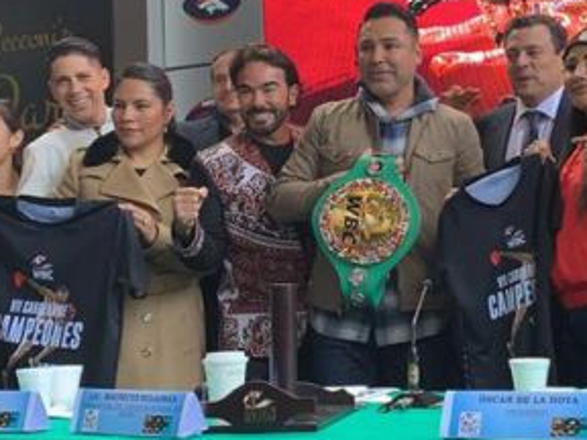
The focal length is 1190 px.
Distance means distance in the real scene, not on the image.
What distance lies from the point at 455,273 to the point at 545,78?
84 centimetres

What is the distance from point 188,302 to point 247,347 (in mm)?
200

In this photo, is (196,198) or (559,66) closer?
(196,198)

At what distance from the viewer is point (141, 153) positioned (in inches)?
132

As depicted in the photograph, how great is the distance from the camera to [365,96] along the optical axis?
3.23 metres

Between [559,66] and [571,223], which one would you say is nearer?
[571,223]

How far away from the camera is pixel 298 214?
9.99 ft

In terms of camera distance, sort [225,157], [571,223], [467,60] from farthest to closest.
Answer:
[467,60], [225,157], [571,223]

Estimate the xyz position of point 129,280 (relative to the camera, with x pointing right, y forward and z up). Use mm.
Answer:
(-396, 3016, -146)

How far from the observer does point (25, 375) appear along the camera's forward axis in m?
2.01

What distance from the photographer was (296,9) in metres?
6.59

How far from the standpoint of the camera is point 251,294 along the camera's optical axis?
3.26 m

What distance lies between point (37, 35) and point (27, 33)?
0.09 m

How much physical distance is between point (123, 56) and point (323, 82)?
1327 mm

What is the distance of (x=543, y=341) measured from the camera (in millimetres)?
2759

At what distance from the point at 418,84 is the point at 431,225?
449 millimetres

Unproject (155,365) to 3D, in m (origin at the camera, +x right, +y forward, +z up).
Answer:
(-0.35, 3.14, -0.37)

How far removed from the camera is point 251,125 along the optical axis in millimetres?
3382

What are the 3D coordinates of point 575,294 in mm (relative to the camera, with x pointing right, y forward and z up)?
(668, 2781, -178)

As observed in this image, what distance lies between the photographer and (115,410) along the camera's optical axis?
1.73 m

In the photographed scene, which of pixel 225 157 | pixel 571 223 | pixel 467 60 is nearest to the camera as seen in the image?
pixel 571 223

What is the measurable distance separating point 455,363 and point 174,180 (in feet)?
2.98

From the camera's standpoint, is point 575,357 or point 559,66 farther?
point 559,66
